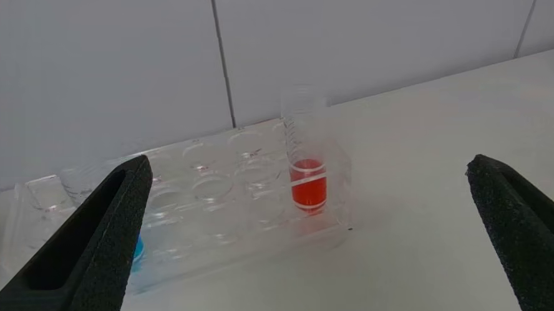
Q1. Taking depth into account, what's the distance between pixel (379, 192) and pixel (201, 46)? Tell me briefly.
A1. The Euclidean distance from pixel (379, 192) to pixel (201, 46) measures 8.7 inches.

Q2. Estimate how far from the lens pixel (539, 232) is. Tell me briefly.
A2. The camera is separated from pixel (539, 232) by 3.4 inches.

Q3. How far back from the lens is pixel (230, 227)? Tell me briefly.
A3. The estimated depth of pixel (230, 227) from the camera is 13.5 inches.

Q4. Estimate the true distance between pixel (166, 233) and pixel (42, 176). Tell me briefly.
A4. The 3D distance between pixel (166, 233) and pixel (42, 176) comes to 6.8 inches.

